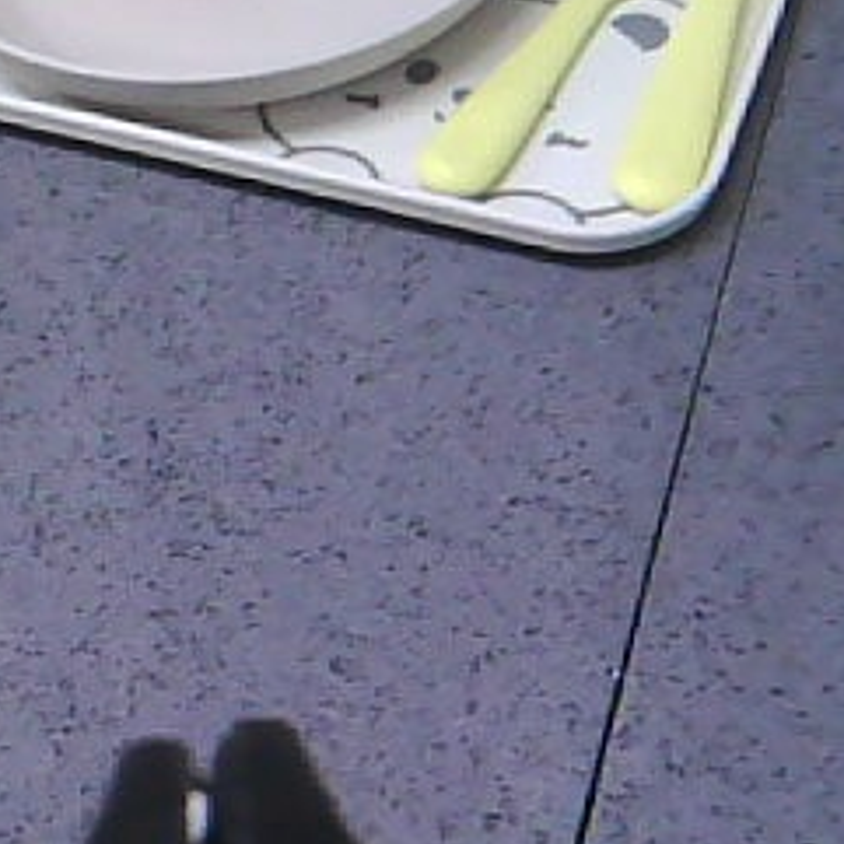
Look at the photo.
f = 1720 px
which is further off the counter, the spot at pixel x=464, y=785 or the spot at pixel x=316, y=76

The spot at pixel x=316, y=76.

